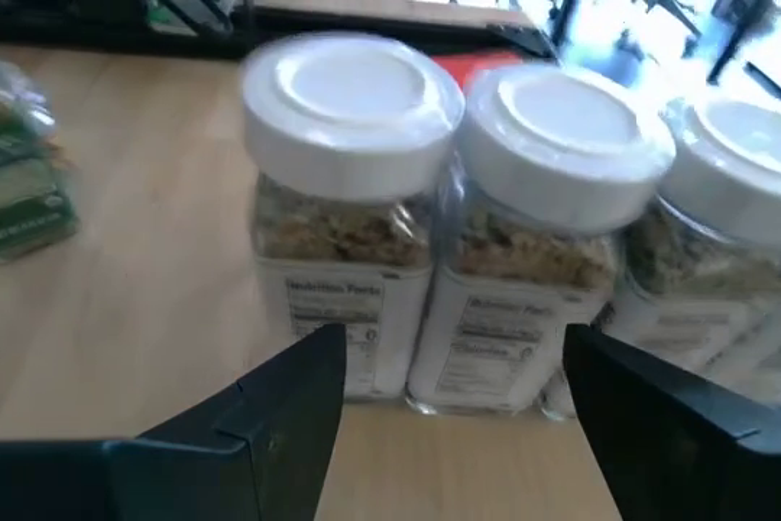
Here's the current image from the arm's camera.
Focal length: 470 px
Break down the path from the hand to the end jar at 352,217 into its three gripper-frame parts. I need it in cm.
left by 2.3 / up by 3.0 / back by 0.1
